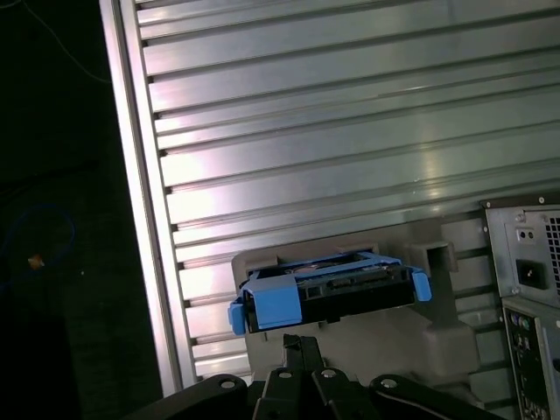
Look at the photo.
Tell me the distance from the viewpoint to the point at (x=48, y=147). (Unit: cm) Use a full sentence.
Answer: The point at (x=48, y=147) has a depth from the camera of 119.2 centimetres.
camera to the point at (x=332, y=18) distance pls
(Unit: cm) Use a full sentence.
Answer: The point at (x=332, y=18) sits 36.3 centimetres from the camera.
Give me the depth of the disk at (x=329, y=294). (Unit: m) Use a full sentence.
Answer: Seen from the camera, the disk at (x=329, y=294) lies at a depth of 0.204 metres.
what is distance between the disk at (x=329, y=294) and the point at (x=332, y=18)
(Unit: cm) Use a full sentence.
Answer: The straight-line distance between the disk at (x=329, y=294) and the point at (x=332, y=18) is 30.1 centimetres.
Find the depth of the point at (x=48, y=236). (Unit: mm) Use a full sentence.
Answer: The point at (x=48, y=236) lies at roughly 1180 millimetres from the camera.
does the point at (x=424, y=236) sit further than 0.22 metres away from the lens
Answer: yes
